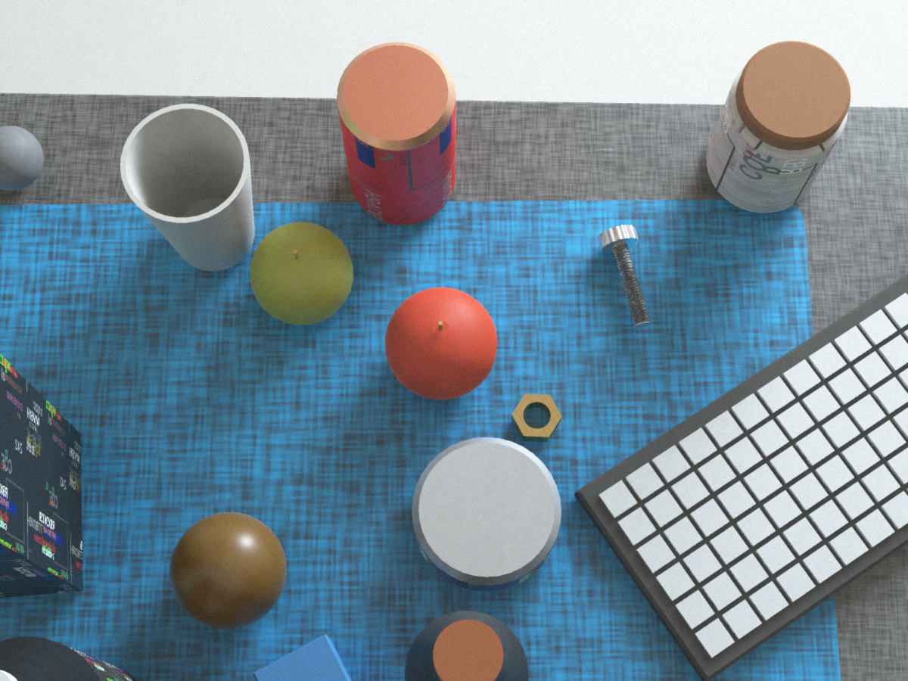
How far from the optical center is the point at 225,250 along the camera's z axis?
3.002 ft

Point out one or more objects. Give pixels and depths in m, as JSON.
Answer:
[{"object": "can", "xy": [486, 514], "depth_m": 0.871}, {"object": "bolt", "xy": [620, 247], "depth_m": 0.937}]

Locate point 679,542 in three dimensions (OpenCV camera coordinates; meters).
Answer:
(0.129, 0.116, 0.885)

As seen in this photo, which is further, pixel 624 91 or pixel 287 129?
pixel 624 91

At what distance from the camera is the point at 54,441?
85.3cm

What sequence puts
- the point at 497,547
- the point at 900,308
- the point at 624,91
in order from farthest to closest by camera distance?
1. the point at 624,91
2. the point at 900,308
3. the point at 497,547

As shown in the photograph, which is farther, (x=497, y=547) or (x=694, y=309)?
(x=694, y=309)

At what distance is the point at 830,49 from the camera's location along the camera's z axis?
6.618 feet

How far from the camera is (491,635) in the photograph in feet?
2.159

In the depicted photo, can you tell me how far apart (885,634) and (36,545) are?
47.7 centimetres

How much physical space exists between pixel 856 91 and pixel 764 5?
0.167 m

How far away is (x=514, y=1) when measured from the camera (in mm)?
2038

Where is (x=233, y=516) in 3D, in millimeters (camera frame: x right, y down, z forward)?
(-123, 98, 856)

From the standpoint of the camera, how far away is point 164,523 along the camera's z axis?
35.63 inches

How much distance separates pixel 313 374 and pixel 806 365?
0.295m

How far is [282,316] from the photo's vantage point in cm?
90.7

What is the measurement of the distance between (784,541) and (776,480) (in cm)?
3.5

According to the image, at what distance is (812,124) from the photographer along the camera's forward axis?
861mm
